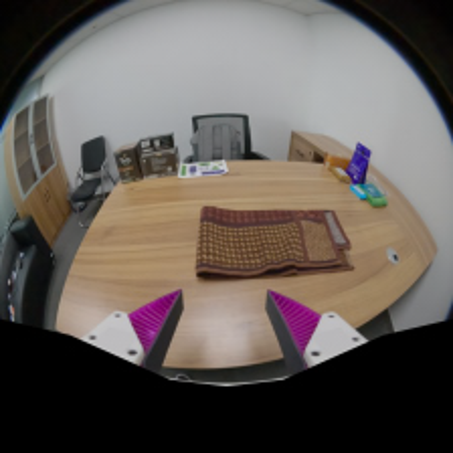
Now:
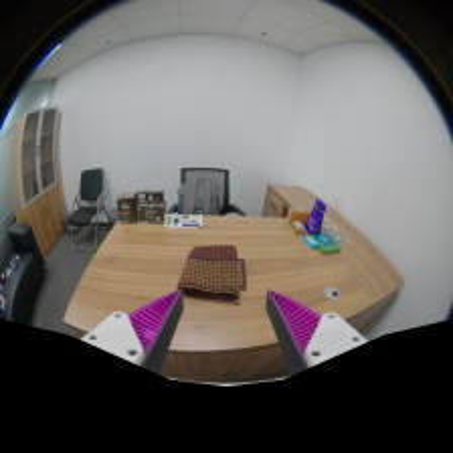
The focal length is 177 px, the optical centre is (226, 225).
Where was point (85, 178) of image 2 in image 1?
[86, 150]
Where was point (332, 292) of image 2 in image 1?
[393, 255]
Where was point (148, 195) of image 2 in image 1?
[154, 140]
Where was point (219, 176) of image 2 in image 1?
[237, 122]
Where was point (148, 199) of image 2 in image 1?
[154, 145]
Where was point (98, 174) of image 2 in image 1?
[99, 143]
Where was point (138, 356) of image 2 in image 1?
on the gripper
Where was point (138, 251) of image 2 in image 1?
[144, 213]
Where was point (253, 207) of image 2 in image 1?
[278, 155]
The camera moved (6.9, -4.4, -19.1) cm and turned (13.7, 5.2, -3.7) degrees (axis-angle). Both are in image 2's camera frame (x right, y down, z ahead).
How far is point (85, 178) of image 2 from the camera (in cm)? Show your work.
Same point in image 1: (86, 150)
Lens distortion: too large to triangulate
Estimated depth: about 156.2 cm
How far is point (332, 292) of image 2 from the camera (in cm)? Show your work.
Same point in image 1: (393, 255)
Lens distortion: too large to triangulate
Estimated depth: about 54.6 cm
